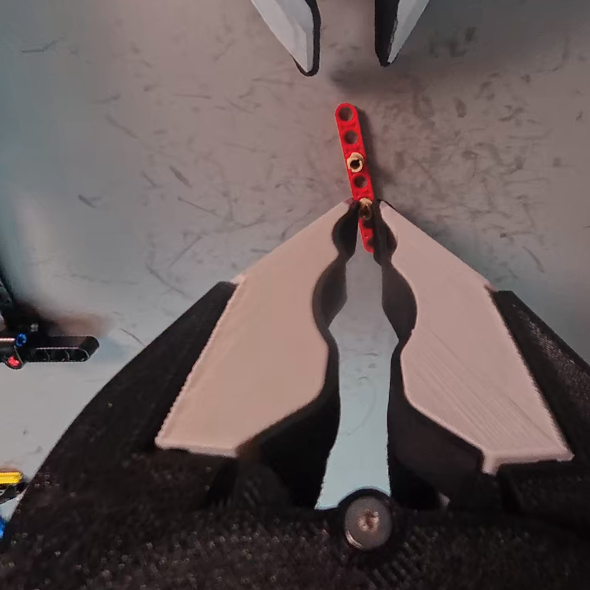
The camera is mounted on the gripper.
How far does the thin red beam at (355,161) lie from the point of view of this shot?
A) 0.210 metres
B) 0.097 metres
C) 0.066 metres
D) 0.143 metres
D) 0.143 metres
How far does the spot at (321,544) lie from the point of view of this shot?
A) 0.008 metres
B) 0.053 metres
C) 0.015 metres
D) 0.028 metres
B) 0.053 metres
How far does the spot at (184,319) lie from the point of view of this shot?
A) 0.152 metres
B) 0.094 metres
B) 0.094 metres
How far does the spot at (24,150) lie from the point of view of this shot?
A) 0.168 metres
B) 0.308 metres
A) 0.168 metres
How far does the spot at (154,457) lie from the point of view of this shot?
A) 0.043 metres
B) 0.113 metres
C) 0.184 metres
D) 0.070 metres
D) 0.070 metres
How far does the spot at (272,355) lie from the point of view of this shot?
A) 0.039 metres
B) 0.008 metres
C) 0.083 metres
D) 0.018 metres
C) 0.083 metres
Find out if the spot at (72,20) is farther than 0.08 metres from the camera
A) Yes
B) No
A) Yes
